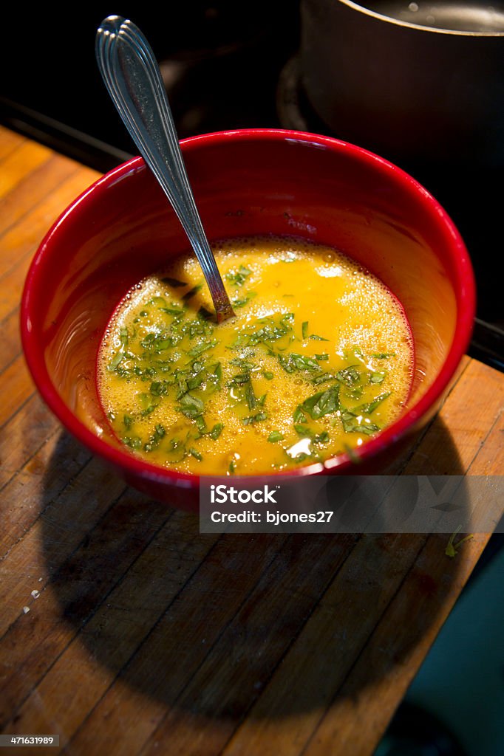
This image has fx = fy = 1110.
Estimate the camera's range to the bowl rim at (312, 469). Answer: About 340 millimeters
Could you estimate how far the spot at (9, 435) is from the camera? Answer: About 425 millimeters
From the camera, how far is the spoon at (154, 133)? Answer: About 401 millimeters
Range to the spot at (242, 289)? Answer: About 438 millimeters
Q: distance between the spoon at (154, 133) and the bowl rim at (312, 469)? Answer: About 142 millimeters
